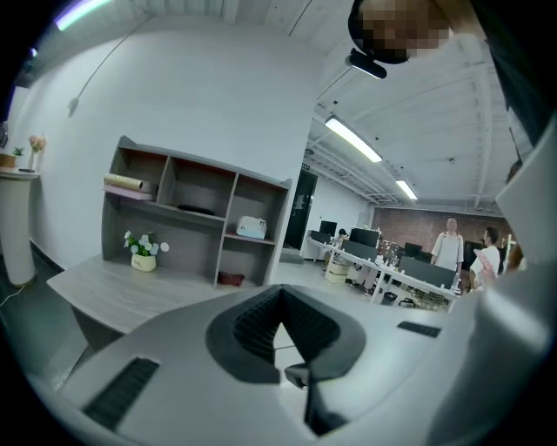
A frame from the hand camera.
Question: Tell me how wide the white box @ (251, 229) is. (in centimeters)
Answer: 9.8 centimeters

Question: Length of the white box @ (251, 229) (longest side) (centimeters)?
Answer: 14.2 centimeters

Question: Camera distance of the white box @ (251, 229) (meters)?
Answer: 0.597 meters

